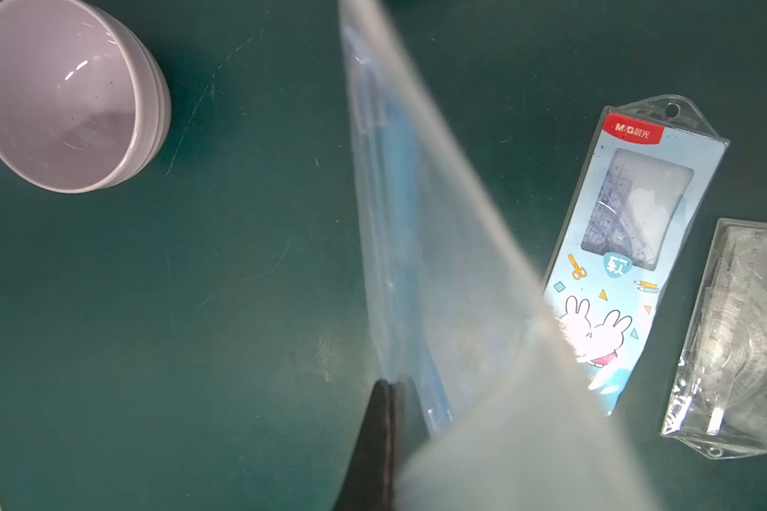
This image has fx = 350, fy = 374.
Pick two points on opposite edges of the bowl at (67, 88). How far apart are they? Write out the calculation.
Actual size ≈ 12.0 cm
Edge pixels: (1, 158), (125, 27)
Apparent size = sqrt((125 - 1)^2 + (158 - 27)^2) = 180 px
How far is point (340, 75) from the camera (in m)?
0.267
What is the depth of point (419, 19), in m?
0.255
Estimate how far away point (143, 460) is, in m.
0.347
